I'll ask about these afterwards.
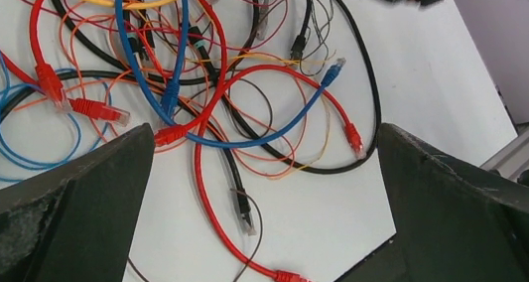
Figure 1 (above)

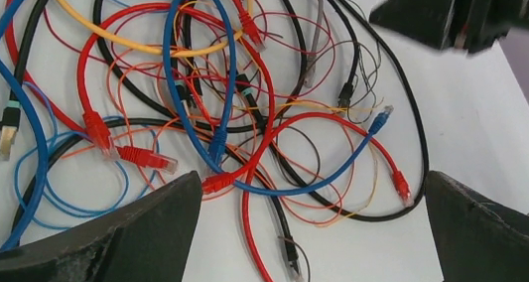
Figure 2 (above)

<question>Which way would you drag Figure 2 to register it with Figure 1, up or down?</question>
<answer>Up.</answer>
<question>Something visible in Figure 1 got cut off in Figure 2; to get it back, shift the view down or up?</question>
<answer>Down.</answer>
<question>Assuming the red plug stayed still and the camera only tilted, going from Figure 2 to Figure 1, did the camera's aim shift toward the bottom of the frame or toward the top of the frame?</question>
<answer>Toward the bottom of the frame.</answer>
